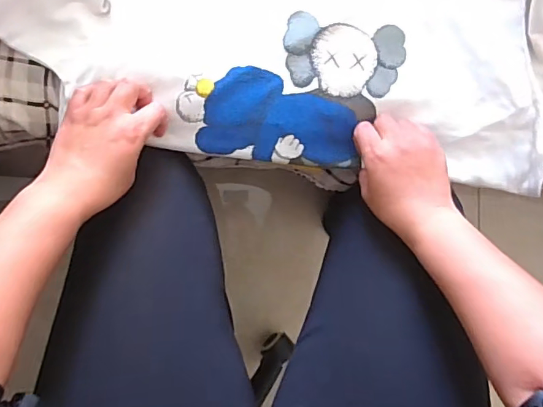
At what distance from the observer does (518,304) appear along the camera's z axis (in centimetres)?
35.3

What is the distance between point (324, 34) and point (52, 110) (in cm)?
27.4

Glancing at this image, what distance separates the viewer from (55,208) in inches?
14.35

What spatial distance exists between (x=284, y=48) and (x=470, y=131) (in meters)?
0.209

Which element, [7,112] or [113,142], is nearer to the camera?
[113,142]

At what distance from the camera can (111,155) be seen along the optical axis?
0.396 metres

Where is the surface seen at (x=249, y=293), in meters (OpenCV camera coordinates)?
(-0.046, 0.173, 1.003)

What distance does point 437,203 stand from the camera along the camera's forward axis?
445 mm

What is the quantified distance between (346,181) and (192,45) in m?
0.236

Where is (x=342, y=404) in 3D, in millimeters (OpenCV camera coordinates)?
(61, 170, 450)

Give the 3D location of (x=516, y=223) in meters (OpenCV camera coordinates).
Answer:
(0.507, 0.033, 1.023)

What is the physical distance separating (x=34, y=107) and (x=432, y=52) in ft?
1.290

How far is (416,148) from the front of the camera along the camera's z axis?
43.0 centimetres

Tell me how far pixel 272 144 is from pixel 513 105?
24.4cm

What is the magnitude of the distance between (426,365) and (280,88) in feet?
0.898

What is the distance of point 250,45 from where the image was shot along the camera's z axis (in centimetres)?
44.5

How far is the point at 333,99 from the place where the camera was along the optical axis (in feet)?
1.516

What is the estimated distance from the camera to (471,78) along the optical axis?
1.538 feet

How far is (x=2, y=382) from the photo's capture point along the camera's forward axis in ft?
1.018
